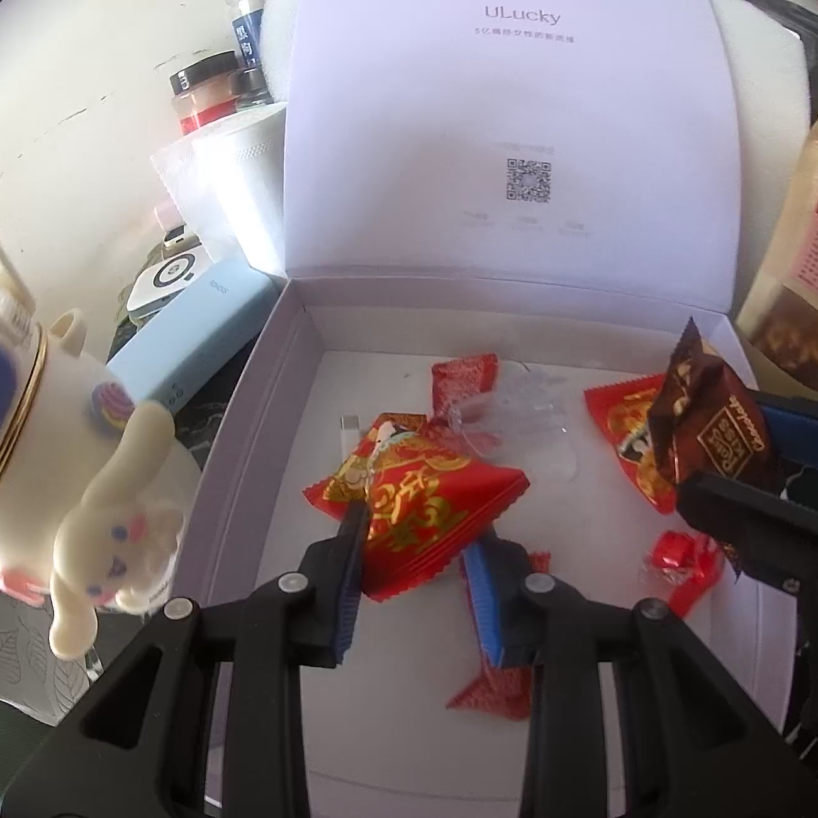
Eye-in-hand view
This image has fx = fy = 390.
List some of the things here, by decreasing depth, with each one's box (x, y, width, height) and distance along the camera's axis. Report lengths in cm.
- light blue box: [108, 258, 170, 155]; 19.5 cm
- clear plastic piece: [448, 371, 130, 110]; 18.2 cm
- white tissue roll: [151, 121, 87, 141]; 17.9 cm
- white tissue roll: [194, 103, 92, 172]; 15.4 cm
- dried hawthorn pouch: [303, 413, 123, 107]; 11.6 cm
- red wrapped candy: [446, 668, 85, 53]; 11.1 cm
- dried hawthorn pouch: [648, 320, 136, 172]; 8.0 cm

